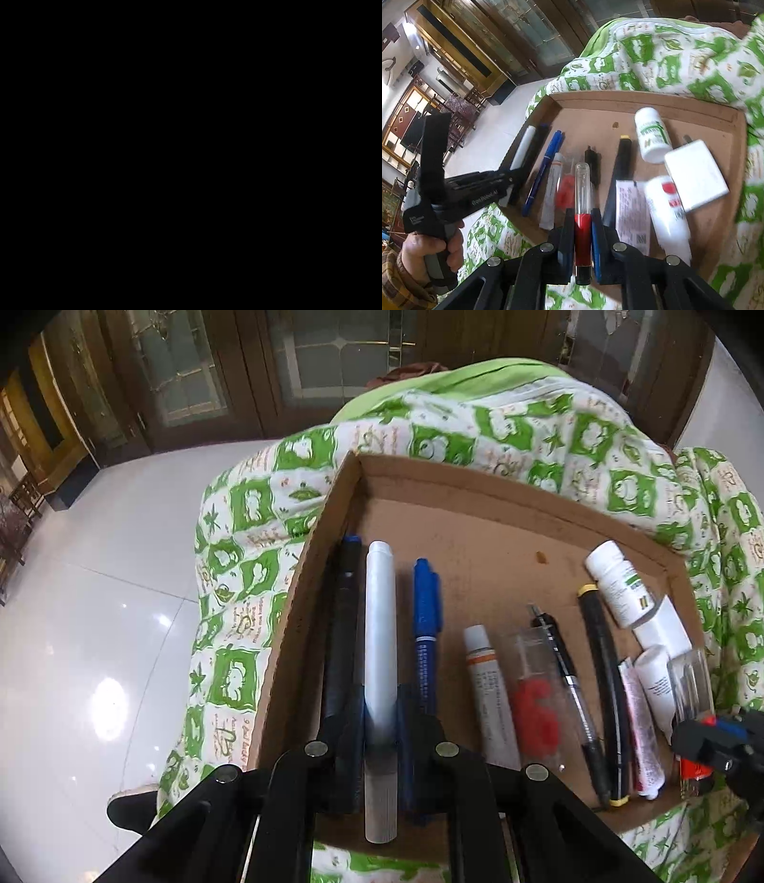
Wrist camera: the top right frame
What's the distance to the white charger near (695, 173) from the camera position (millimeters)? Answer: 119 mm
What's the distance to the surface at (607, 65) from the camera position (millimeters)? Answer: 230 mm
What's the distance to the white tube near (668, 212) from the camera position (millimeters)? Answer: 116 mm
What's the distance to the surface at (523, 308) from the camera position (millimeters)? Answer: 38 mm
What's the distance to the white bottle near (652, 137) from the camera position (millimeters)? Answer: 152 mm
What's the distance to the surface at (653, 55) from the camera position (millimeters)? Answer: 168 mm
